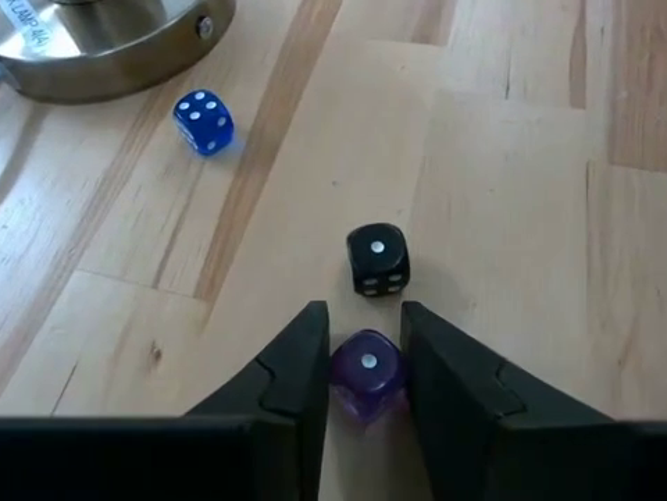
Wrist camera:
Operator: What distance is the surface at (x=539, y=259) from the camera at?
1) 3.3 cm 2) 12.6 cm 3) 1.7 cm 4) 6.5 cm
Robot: 2
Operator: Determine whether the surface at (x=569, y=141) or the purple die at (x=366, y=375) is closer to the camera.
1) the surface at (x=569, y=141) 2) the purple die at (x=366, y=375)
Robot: 2
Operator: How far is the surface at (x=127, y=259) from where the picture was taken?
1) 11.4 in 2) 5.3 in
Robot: 2
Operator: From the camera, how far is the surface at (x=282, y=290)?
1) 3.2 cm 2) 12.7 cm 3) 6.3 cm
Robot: 2
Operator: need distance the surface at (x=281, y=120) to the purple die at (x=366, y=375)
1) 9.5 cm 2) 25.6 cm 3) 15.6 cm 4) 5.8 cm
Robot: 1
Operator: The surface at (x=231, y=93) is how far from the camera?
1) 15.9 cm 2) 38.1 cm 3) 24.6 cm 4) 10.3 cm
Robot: 1
